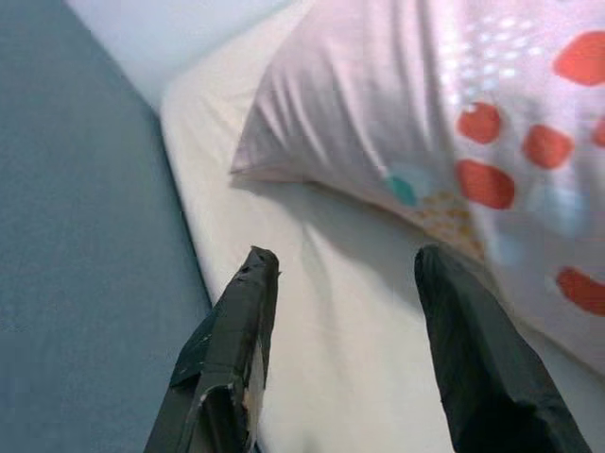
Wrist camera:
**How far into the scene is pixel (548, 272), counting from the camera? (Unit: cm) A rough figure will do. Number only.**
23

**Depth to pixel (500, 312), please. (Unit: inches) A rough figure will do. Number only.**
3

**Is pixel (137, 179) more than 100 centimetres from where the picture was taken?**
no

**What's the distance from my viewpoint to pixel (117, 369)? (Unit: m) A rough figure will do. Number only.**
0.23

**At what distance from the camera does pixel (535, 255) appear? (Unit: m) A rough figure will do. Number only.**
0.23

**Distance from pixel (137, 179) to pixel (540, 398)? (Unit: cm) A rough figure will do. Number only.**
46

